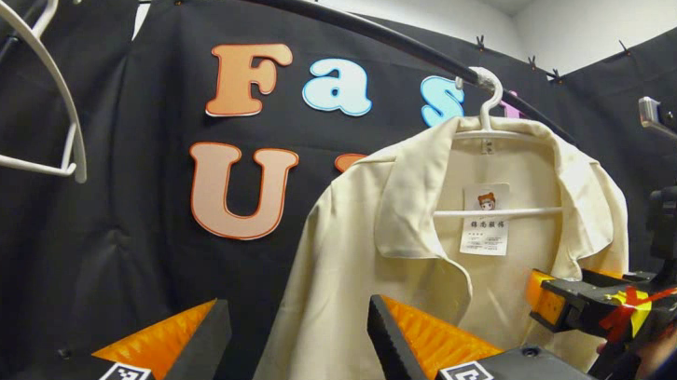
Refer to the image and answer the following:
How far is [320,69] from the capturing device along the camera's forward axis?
930 millimetres

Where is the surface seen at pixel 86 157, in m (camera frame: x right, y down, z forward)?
(-0.671, -0.083, 0.585)

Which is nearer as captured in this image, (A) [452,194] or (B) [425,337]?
(B) [425,337]

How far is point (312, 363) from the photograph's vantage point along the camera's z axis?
0.870 feet

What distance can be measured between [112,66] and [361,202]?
94.5 centimetres

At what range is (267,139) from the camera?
860 mm

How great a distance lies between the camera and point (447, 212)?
310 millimetres

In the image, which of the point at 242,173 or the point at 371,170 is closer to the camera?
the point at 371,170

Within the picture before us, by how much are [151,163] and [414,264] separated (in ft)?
2.70

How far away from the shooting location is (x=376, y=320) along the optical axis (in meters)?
0.14

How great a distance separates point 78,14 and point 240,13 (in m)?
0.64

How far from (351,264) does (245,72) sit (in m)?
0.85

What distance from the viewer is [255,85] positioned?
0.88 m

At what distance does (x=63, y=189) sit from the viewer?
19.55 inches

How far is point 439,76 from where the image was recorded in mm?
1011

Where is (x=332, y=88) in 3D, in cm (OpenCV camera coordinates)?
(-1.4, -38.3, 93.8)

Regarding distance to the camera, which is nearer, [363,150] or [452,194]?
[452,194]

